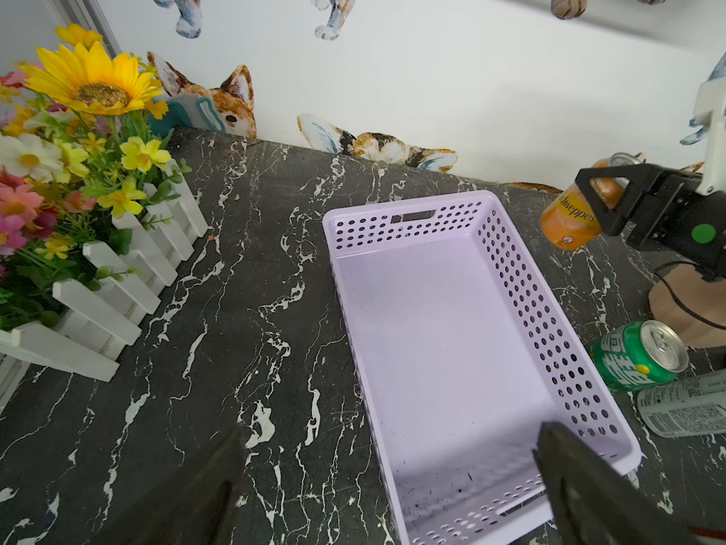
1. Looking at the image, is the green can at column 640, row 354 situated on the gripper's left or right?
right
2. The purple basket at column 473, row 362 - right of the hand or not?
yes
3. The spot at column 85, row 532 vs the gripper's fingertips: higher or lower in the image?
lower
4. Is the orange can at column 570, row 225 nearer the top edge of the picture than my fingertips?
yes
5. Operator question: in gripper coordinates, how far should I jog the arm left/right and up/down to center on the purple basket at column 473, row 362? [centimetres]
10.2 to the right / 19.7 down
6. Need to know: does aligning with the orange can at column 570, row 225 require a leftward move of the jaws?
no
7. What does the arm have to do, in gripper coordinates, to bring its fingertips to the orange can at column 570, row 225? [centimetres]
23.1 to the right / 5.0 down / 32.0 forward
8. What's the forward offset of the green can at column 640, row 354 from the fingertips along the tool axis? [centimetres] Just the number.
19.1
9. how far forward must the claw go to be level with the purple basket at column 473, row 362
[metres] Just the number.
0.240
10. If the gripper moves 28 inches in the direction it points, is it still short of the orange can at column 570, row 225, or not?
no
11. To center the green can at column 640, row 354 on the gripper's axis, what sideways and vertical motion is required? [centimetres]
26.5 to the right / 14.2 down
